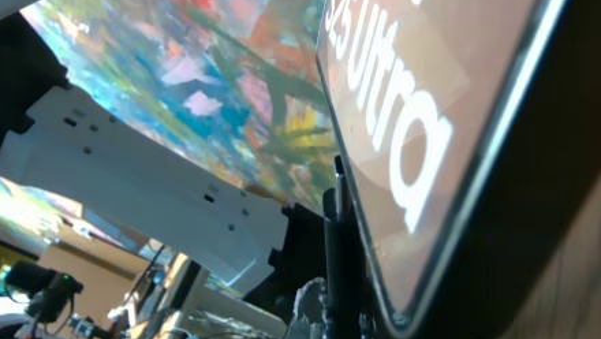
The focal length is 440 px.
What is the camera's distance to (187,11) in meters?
1.040

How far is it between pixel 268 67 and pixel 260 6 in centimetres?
18.7

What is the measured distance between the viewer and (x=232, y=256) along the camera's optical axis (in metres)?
0.338

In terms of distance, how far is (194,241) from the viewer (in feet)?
1.090

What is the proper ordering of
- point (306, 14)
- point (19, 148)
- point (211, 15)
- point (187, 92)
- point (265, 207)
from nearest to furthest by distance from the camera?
point (19, 148), point (265, 207), point (306, 14), point (211, 15), point (187, 92)

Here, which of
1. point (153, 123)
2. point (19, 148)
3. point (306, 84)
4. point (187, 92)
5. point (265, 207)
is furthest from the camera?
point (153, 123)

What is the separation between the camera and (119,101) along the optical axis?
1535mm

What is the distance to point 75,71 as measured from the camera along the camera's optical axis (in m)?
1.477

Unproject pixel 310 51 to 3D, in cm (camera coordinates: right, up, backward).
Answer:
(2.5, 27.1, -100.8)

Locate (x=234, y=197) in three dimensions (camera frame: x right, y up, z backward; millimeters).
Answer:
(-50, -21, -348)

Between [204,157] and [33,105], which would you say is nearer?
[33,105]

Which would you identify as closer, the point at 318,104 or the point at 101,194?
the point at 101,194

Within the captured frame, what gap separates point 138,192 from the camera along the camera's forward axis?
316 mm

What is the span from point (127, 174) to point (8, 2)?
0.124 metres

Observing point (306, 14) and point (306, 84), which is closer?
point (306, 14)

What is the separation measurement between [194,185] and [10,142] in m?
0.116

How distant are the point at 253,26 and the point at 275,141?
449mm

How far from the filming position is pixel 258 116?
1305mm

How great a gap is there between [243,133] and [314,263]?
1085 mm

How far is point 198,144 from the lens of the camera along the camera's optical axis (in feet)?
5.191

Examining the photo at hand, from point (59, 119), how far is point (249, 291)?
0.178 m

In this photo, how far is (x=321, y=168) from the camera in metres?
1.426

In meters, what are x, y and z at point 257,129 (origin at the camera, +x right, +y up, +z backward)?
(-0.128, 0.124, -1.366)
